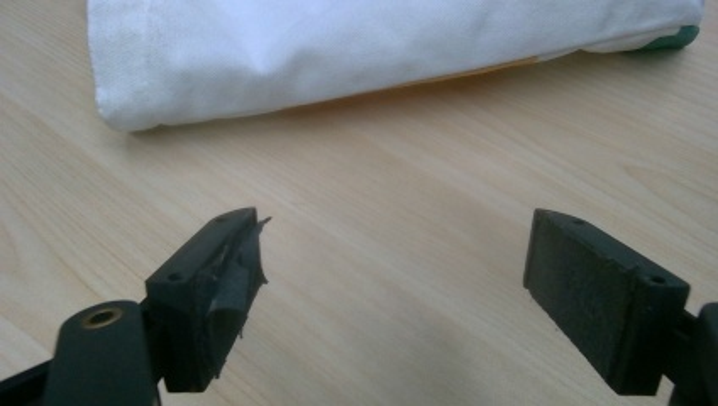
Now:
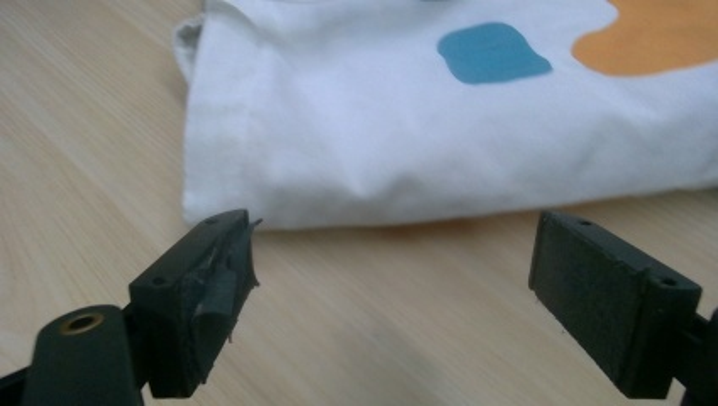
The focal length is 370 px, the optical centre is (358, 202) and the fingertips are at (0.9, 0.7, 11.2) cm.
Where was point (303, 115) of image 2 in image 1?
[203, 8]
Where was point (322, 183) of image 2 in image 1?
[224, 64]
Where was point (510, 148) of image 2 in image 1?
[405, 15]
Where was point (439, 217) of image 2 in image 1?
[345, 91]
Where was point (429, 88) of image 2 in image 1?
out of view
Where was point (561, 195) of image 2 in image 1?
[463, 61]
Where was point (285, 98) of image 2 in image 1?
out of view
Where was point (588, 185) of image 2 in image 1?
[488, 48]
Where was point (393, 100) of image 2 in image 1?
out of view
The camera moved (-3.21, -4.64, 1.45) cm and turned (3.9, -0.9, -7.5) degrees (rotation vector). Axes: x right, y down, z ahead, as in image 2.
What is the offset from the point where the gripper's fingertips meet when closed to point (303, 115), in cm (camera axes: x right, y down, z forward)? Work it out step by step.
In image 1: (203, 8)
Lens distortion: small
Without the rotation = (203, 8) rotated by (-3.9, 0.9, 7.5) degrees = (239, 23)
Parallax in y = 23 - 115 = -92 px
Pixels from centre = 23 - 202 = -179 px
Depth = (focal length * move down - pixels from centre * move ahead) / parallax = (370 * (-4.64) - (-179) * 1.45) / (-92) = (-1716.8 - (-259.55)) / (-92) = -1457.25 / (-92) = 15.8 cm
Right of the camera = (x - centre x) * depth / focal length = (303 - 358) * 15.8 / 370 = -2.3 cm
Down from the camera = (y - centre y) * depth / focal length = (115 - 202) * 15.8 / 370 = -3.7 cm
From the fingertips = (right, down, depth) - fingertips = (-2.3, -3.7, 15.8) - (0.9, 0.7, 11.2) = (-3.2, -4.4, 4.6) cm
Between the fingers? no
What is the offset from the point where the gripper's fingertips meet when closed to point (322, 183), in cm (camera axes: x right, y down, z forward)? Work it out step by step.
In image 1: (224, 64)
Lens distortion: small
Without the rotation = (224, 64) rotated by (-3.9, 0.9, 7.5) degrees = (251, 77)
Parallax in y = 77 - 183 = -106 px
Pixels from centre = 77 - 202 = -125 px
Depth = (focal length * move down - pixels from centre * move ahead) / parallax = (370 * (-4.64) - (-125) * 1.45) / (-106) = (-1716.8 - (-181.25)) / (-106) = -1535.55 / (-106) = 14.5 cm
Right of the camera = (x - centre x) * depth / focal length = (322 - 358) * 14.5 / 370 = -1.4 cm
Down from the camera = (y - centre y) * depth / focal length = (183 - 202) * 14.5 / 370 = -0.7 cm
From the fingertips = (right, down, depth) - fingertips = (-1.4, -0.7, 14.5) - (0.9, 0.7, 11.2) = (-2.3, -1.4, 3.3) cm
Between the fingers? no
